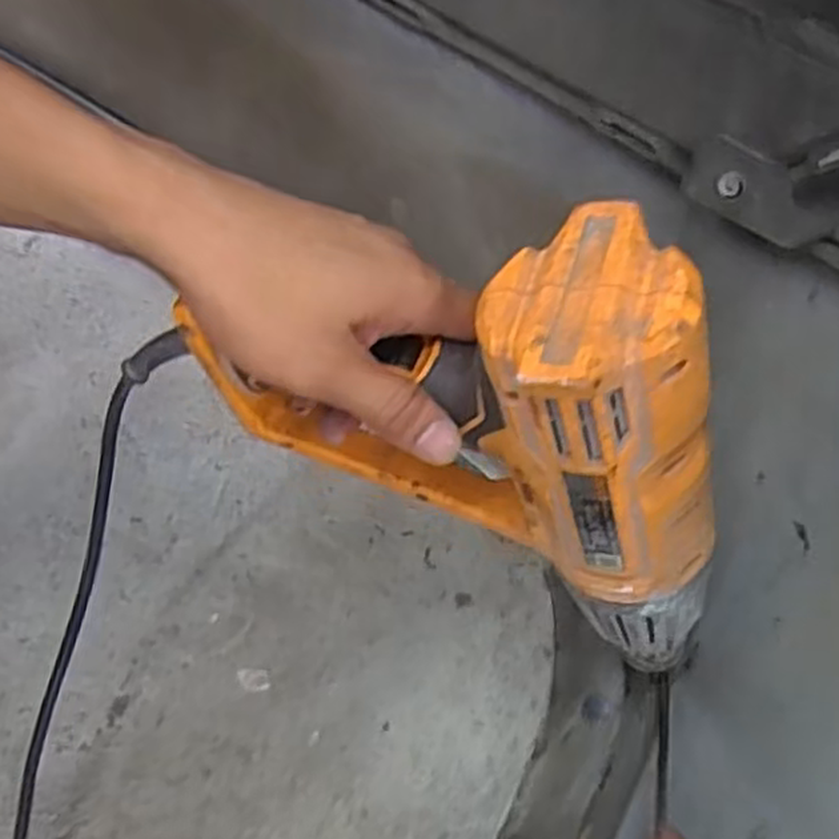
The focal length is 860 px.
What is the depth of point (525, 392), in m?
0.34
